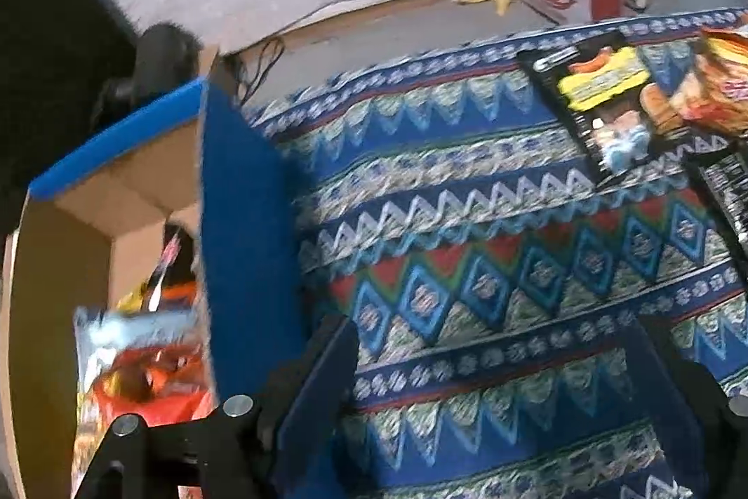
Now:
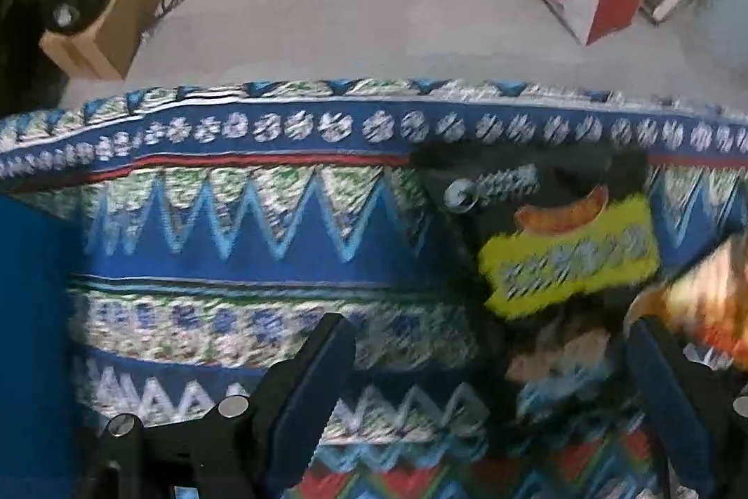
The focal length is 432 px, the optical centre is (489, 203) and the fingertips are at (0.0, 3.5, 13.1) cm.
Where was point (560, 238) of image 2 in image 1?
[596, 72]
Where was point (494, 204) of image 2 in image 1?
[558, 65]
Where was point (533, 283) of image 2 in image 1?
[590, 93]
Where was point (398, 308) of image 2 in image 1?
[526, 136]
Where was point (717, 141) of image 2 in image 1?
[668, 26]
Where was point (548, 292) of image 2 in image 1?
[598, 96]
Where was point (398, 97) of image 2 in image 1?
[497, 41]
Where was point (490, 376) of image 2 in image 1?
[586, 163]
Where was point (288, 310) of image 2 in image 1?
[467, 148]
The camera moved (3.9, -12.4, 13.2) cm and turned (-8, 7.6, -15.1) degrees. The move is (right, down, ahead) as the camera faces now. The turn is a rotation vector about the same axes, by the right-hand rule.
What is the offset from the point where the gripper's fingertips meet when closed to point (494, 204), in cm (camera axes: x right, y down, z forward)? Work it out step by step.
Same point in image 1: (558, 65)
Lens distortion: small
With the camera's turn undone = (558, 65) rotated by (8, -7.6, 15.1) degrees = (545, 15)
Shift in y = 15 - 204 = -189 px
Pixels from centre = 15 - 203 = -188 px
Depth = (focal length * move down - pixels from centre * move ahead) / shift = (432 * (-12.4) - (-188) * 13.2) / (-189) = (-5356.8 - (-2481.6)) / (-189) = -2875.2 / (-189) = 15.2 cm
Right of the camera = (x - centre x) * depth / focal length = (494 - 489) * 15.2 / 432 = 0.2 cm
Down from the camera = (y - centre y) * depth / focal length = (204 - 203) * 15.2 / 432 = 0.0 cm
Offset = (right, down, depth) - fingertips = (0.2, 0.0, 15.2) - (0.0, 3.5, 13.1) = (0.2, -3.5, 2.1) cm
Between the fingers? no
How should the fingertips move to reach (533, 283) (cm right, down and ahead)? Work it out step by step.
Same point in image 1: (590, 93)
Lens distortion: small
With the camera's turn undone = (590, 93) rotated by (8, -7.6, 15.1) degrees = (568, 54)
Shift in y = 54 - 283 = -229 px
Pixels from centre = 54 - 203 = -149 px
Depth = (focal length * move down - pixels from centre * move ahead) / shift = (432 * (-12.4) - (-149) * 13.2) / (-229) = (-5356.8 - (-1966.8)) / (-229) = -3390 / (-229) = 14.8 cm
Right of the camera = (x - centre x) * depth / focal length = (533 - 489) * 14.8 / 432 = 1.5 cm
Down from the camera = (y - centre y) * depth / focal length = (283 - 203) * 14.8 / 432 = 2.7 cm
Offset = (right, down, depth) - fingertips = (1.5, 2.7, 14.8) - (0.0, 3.5, 13.1) = (1.5, -0.8, 1.7) cm
Between the fingers? no
